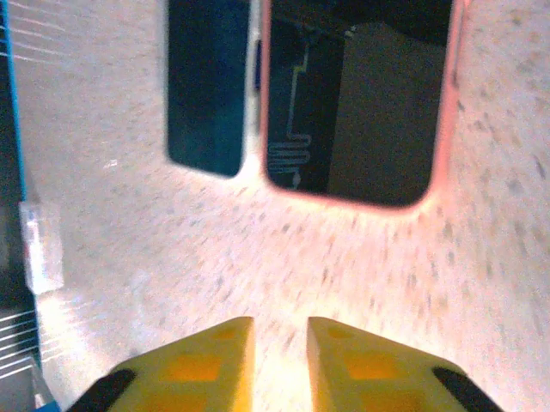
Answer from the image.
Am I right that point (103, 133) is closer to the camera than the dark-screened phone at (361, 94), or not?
no
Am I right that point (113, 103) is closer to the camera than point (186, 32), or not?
no
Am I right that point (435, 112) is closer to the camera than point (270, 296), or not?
yes
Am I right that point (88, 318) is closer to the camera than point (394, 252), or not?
no
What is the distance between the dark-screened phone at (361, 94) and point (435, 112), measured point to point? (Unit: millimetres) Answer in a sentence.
My estimate is 25 millimetres.
